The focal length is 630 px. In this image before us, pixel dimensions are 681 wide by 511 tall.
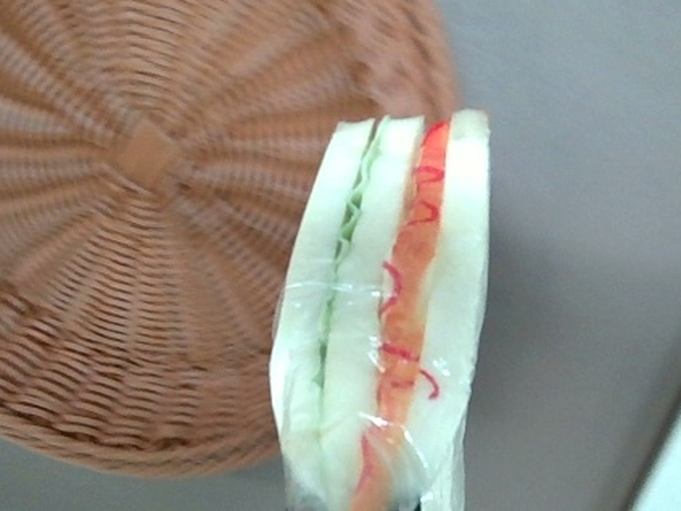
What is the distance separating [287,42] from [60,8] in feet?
0.356

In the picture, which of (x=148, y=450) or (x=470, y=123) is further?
(x=148, y=450)

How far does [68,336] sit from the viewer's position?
0.342m

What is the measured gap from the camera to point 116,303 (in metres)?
0.335

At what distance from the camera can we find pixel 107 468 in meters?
0.306

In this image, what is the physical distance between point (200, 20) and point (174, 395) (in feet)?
0.594

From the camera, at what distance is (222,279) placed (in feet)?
1.052

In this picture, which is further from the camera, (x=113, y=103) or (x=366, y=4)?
(x=113, y=103)

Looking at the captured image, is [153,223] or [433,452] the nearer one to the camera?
[433,452]

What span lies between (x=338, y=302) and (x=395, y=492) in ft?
0.158

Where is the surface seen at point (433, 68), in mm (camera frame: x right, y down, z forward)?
(36, -71, 240)

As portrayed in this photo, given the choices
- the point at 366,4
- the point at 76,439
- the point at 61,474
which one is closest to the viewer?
the point at 366,4

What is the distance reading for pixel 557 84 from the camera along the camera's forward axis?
0.287 meters

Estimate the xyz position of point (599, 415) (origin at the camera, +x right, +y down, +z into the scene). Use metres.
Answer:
(0.137, 0.084, 0.312)

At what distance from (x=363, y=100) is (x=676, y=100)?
14.6cm

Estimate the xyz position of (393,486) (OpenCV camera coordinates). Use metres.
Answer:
(0.011, 0.049, 0.129)

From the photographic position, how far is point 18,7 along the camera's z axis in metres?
0.315

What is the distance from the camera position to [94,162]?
32.1 cm

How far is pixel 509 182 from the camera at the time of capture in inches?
11.77

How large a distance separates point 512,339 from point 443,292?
0.580ft

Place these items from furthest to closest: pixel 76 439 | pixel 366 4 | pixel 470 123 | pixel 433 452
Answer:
pixel 76 439 > pixel 366 4 > pixel 470 123 > pixel 433 452

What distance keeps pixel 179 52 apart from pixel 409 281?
0.199 meters

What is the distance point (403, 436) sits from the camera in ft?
0.439
